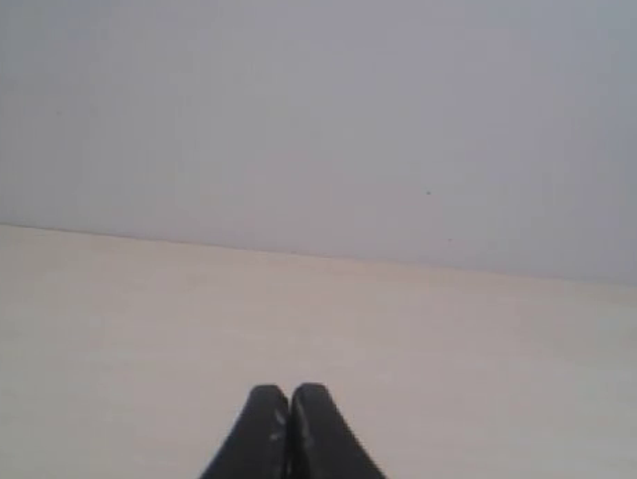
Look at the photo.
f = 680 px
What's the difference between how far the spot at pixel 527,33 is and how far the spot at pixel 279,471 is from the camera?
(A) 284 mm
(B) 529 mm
B
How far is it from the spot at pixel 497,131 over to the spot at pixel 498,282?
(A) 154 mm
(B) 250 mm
A
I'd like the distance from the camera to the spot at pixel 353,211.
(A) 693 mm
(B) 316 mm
A
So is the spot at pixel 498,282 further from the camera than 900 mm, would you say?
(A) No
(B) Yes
A
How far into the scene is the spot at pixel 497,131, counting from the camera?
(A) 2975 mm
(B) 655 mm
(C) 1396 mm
B
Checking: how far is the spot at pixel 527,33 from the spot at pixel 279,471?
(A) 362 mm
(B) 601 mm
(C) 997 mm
B
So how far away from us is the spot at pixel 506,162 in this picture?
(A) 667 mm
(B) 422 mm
A
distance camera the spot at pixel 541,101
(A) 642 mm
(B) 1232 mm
A
